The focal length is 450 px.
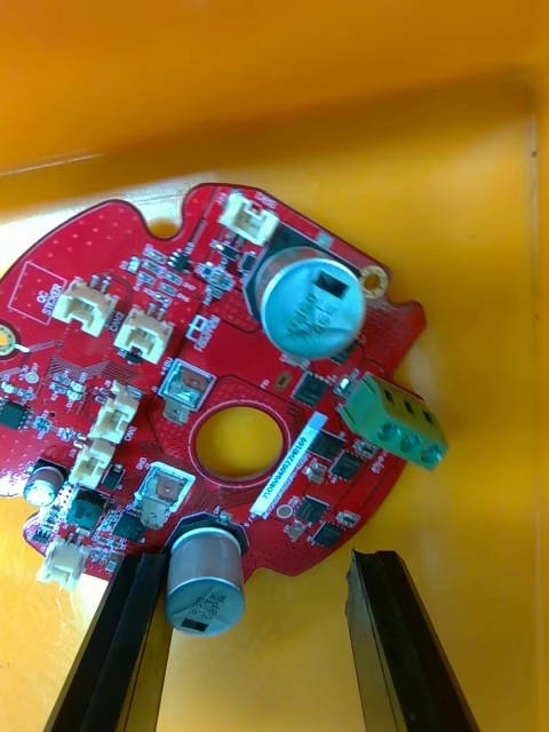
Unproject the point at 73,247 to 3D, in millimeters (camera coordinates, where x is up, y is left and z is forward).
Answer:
(19, 33, 77)

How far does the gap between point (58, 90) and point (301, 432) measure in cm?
8.0

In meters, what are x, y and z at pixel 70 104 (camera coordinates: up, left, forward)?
(0.046, 0.036, 0.082)

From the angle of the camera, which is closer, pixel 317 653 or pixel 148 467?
pixel 148 467

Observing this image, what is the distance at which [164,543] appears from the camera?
10.1 cm

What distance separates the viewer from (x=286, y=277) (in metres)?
0.067

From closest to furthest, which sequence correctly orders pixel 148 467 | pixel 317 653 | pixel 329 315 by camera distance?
pixel 329 315 < pixel 148 467 < pixel 317 653

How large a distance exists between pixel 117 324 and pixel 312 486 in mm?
56

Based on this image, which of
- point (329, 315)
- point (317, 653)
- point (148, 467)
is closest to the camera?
point (329, 315)

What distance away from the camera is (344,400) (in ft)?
0.313

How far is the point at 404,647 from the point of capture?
75mm

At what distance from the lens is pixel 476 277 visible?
9.2cm

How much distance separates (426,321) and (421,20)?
0.054 metres

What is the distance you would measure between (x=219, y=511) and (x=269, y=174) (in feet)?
0.238

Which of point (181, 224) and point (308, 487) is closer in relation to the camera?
point (181, 224)

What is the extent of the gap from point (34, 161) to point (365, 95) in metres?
0.065

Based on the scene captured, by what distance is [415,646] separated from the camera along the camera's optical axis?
2.95 inches

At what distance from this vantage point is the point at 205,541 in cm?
9.7

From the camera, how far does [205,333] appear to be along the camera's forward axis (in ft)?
0.278

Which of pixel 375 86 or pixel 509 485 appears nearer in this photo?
pixel 375 86

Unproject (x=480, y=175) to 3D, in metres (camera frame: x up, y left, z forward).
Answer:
(0.035, -0.043, 0.087)

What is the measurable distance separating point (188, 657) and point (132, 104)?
5.24 inches

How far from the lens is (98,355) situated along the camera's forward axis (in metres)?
0.083
